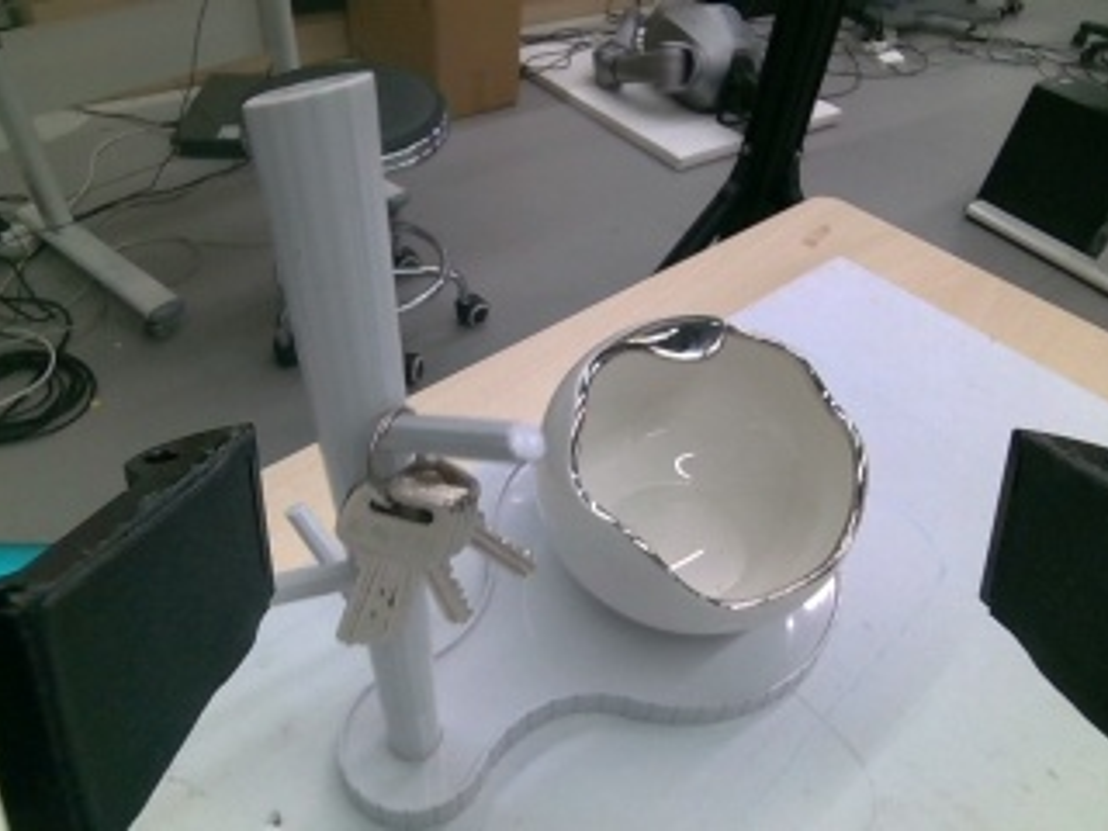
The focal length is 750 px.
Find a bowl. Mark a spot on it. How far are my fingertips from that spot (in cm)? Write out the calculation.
Where the fingertips would meet: at (615, 465), depth: about 11.4 cm
Bowl: at (701, 476), depth: about 35.6 cm
Forward = object depth - fingertip depth = 35.6 - 11.4 = 24.2 cm
Right of the fingertips: about 6.1 cm
Down from the fingertips: about 2.1 cm
Straight-line distance = sqrt(forward^2 + right^2 + down^2) = sqrt(24.2^2 + 6.1^2 + 2.1^2) = 25.0 cm
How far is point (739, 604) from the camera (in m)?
0.27
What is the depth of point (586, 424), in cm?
32.0
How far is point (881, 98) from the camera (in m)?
2.49
